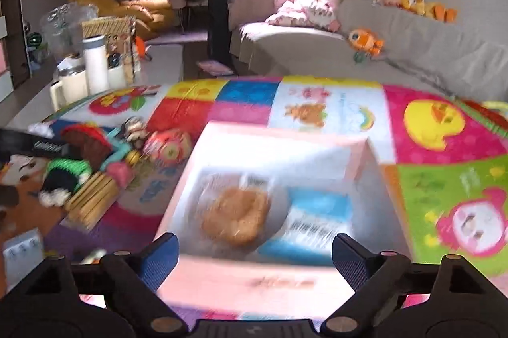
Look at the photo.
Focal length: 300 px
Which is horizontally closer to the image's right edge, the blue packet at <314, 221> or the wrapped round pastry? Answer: The blue packet
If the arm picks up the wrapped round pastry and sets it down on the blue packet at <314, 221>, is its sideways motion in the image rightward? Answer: Yes
